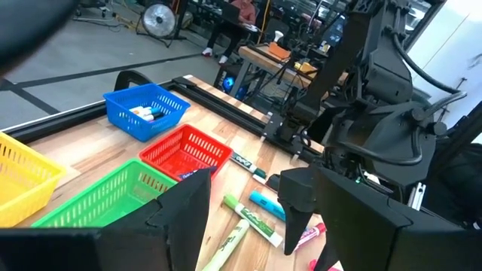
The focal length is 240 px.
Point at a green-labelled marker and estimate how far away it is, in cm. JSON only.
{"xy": [266, 232], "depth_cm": 40.0}
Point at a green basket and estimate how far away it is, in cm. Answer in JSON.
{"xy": [134, 184], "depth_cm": 35.8}
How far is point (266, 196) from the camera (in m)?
0.498
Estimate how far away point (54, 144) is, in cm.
38.3
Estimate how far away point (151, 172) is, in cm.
34.6
